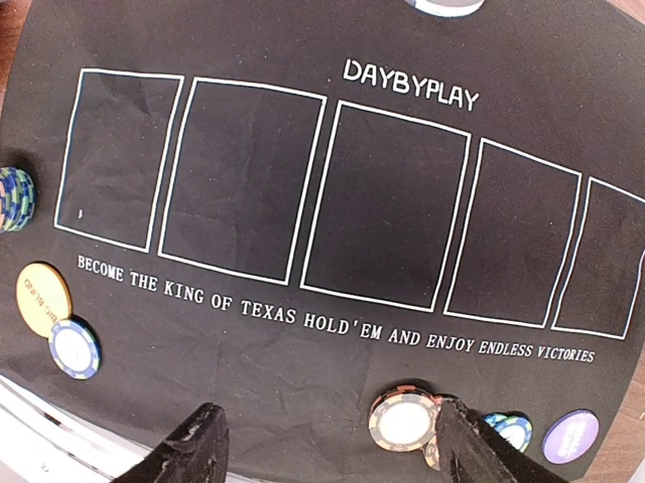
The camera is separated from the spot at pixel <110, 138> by 158mm.
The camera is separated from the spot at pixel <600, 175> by 162mm.
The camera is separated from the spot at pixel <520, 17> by 155mm.
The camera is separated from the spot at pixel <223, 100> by 159mm.
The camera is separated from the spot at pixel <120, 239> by 164mm.
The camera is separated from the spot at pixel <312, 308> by 170mm.
